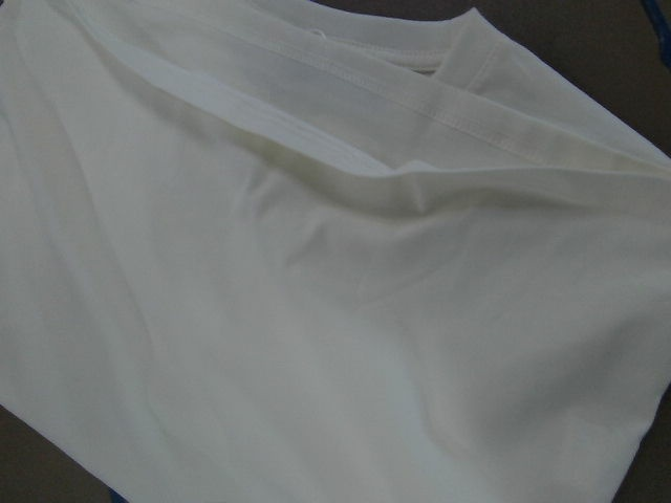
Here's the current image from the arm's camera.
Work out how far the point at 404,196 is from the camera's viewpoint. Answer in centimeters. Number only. 24.4
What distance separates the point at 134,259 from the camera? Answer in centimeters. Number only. 29.6
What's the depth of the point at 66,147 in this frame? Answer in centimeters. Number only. 31.9
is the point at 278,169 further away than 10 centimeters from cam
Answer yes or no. Yes
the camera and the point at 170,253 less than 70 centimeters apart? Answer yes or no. Yes
